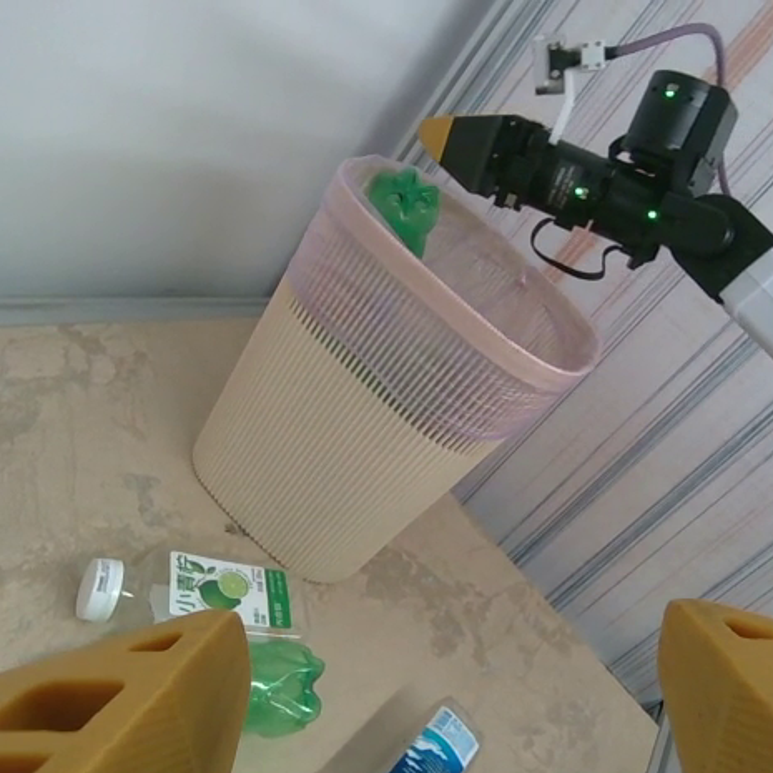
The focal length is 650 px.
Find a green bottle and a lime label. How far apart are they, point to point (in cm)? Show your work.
Green bottle: pixel (285, 669), depth ≈ 43.8 cm
Lime label: pixel (206, 582), depth ≈ 46.4 cm
Gap in the image plane ≈ 8.1 cm
Depth gap = 46.4 - 43.8 = 2.6 cm
Straight-line distance = sqrt(gap in the image plane^2 + depth gap^2) = sqrt(8.1^2 + 2.6^2) = 8.5 cm
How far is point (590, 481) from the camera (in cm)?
82.5
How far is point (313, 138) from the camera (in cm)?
81.6
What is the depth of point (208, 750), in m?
0.08
